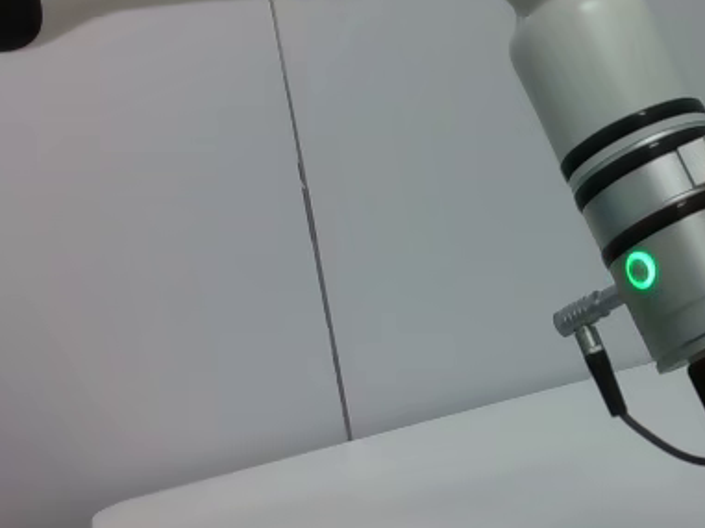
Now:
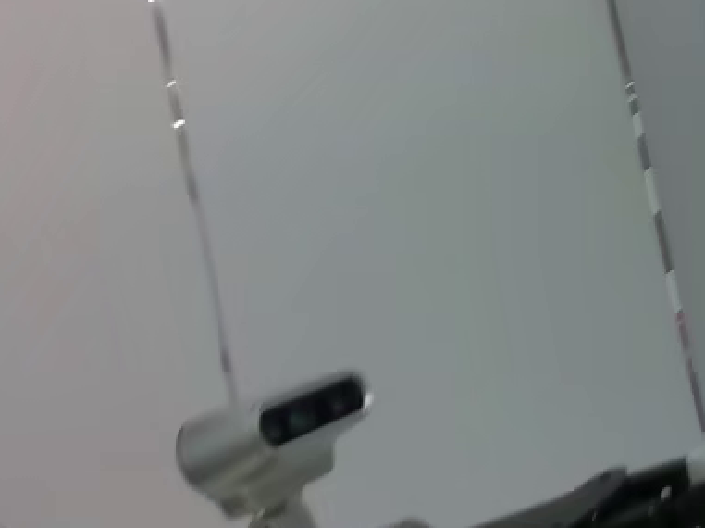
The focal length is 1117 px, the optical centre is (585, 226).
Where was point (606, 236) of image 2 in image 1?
[667, 8]
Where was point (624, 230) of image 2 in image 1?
[686, 4]
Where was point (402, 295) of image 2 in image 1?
[462, 54]
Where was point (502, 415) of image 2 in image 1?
[554, 179]
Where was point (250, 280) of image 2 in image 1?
[315, 27]
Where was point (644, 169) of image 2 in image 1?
out of view
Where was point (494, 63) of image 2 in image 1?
out of view
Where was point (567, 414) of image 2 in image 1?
hidden
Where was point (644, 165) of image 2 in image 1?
out of view
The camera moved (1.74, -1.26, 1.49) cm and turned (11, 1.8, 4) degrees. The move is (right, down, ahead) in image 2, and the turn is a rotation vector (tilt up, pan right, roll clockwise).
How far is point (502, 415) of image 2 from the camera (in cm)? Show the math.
Match in image 1: (554, 179)
Lens distortion: small
Without the rotation = (554, 179) rotated by (-11, -1.8, -4) degrees = (523, 398)
Disparity in x = 523 - 502 = 21 px
Pixels from centre = 523 - 585 = -62 px
Depth = (focal length × move right - pixels from centre × move ahead) / disparity = (1117 × 1.74 - (-62) × 1.49) / 21 = (1943.58 - (-92.38)) / 21 = 2035.96 / 21 = 97.0 cm
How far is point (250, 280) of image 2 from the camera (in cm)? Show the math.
Match in image 1: (315, 27)
Lens distortion: small
Without the rotation = (315, 27) rotated by (-11, -1.8, -4) degrees = (276, 263)
Disparity in x = 276 - 250 = 26 px
Pixels from centre = 276 - 585 = -309 px
Depth = (focal length × move right - pixels from centre × move ahead) / disparity = (1117 × 1.74 - (-309) × 1.49) / 26 = (1943.58 - (-460.41)) / 26 = 2403.99 / 26 = 92.5 cm
